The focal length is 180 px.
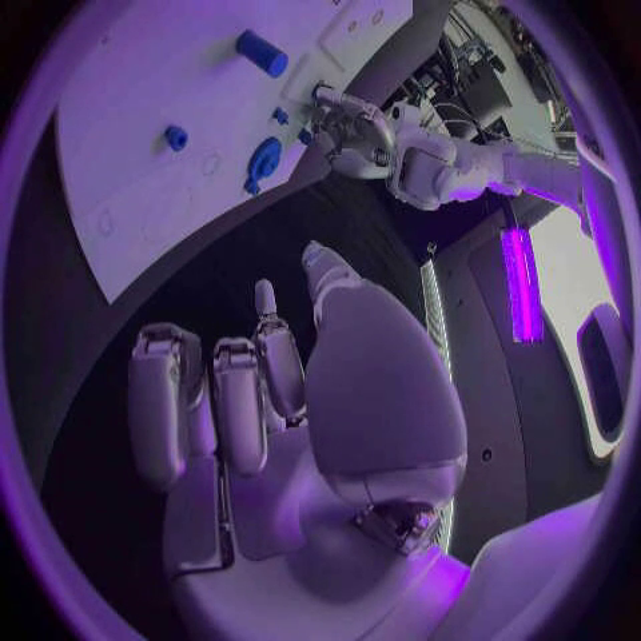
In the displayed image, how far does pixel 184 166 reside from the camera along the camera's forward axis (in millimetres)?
117

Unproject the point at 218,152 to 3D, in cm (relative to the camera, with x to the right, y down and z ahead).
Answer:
(-10.4, -14.3, 14.3)

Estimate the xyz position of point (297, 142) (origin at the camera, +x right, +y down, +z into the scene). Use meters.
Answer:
(-0.034, -0.260, 0.266)

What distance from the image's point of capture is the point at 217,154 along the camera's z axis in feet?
0.467

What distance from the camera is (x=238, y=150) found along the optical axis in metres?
0.167

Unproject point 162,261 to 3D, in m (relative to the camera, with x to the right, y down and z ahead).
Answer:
(-0.208, -0.064, 0.185)

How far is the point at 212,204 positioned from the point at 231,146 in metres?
0.076

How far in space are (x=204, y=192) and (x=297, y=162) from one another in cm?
24.8

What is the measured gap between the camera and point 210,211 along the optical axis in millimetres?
209

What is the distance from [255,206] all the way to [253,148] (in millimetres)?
169

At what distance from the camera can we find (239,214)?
1.027ft

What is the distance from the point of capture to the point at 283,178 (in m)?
0.349

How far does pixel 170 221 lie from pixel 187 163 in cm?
5.8

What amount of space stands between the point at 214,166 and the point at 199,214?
0.060m

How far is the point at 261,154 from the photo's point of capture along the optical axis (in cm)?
19.7

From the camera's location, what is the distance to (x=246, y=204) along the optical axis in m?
0.310

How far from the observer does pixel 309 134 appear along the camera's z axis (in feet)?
0.815
